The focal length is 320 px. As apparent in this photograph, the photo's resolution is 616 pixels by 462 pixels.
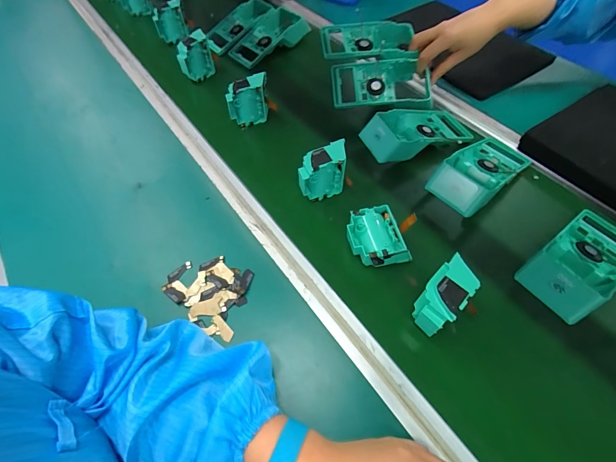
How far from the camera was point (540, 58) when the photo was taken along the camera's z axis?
0.706 metres

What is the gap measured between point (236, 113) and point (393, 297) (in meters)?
0.414

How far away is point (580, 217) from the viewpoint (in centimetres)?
45.1

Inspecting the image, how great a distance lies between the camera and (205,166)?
0.538 metres

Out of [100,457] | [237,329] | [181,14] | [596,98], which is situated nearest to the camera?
[100,457]

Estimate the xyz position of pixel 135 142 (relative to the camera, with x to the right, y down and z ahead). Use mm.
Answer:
(-306, -157, 570)

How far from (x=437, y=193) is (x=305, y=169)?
0.196m

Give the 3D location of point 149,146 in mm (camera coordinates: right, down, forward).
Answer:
(-276, -147, 561)

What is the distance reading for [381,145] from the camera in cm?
50.6

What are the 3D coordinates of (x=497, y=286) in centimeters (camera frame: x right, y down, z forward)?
(24.0, 7.1, 40.7)

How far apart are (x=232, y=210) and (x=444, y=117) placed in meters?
0.417

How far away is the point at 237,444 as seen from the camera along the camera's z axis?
0.265 m

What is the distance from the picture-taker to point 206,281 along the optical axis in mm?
419

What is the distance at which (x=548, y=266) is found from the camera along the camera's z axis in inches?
14.73

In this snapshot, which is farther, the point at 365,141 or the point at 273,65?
the point at 273,65

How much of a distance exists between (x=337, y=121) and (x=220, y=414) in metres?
0.525

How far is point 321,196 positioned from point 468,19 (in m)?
0.391

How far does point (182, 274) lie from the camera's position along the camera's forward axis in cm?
42.8

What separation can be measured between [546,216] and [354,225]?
0.943 feet

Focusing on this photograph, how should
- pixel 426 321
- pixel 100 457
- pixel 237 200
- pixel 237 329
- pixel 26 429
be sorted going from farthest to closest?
pixel 237 200, pixel 237 329, pixel 426 321, pixel 100 457, pixel 26 429

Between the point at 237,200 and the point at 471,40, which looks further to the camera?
the point at 471,40

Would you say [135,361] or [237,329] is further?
[237,329]

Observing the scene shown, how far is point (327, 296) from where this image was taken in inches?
16.05
